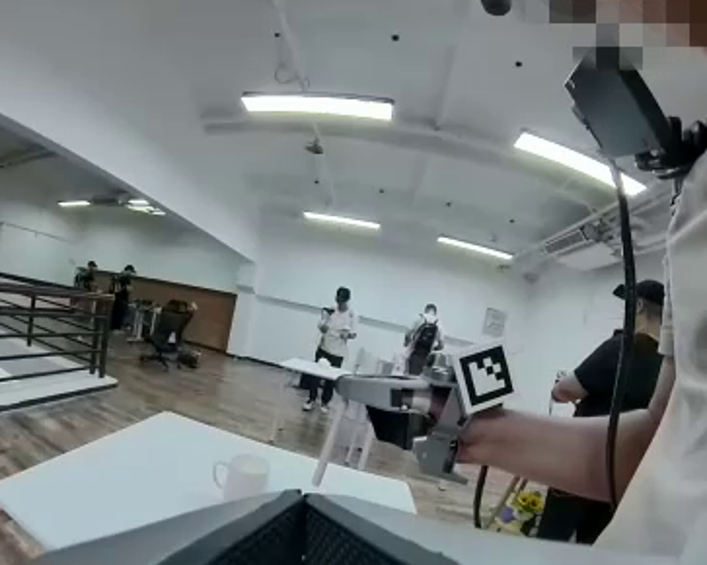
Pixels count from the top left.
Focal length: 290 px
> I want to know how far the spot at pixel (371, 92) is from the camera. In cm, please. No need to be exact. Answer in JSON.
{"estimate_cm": 292}
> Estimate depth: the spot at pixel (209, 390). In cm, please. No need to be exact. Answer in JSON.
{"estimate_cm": 309}
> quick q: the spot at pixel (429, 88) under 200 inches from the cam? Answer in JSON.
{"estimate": true}
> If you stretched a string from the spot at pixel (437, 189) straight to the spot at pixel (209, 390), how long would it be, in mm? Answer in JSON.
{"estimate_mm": 4089}
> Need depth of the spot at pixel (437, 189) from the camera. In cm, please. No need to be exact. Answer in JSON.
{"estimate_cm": 427}
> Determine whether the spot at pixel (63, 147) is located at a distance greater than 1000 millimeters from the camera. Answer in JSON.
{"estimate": true}
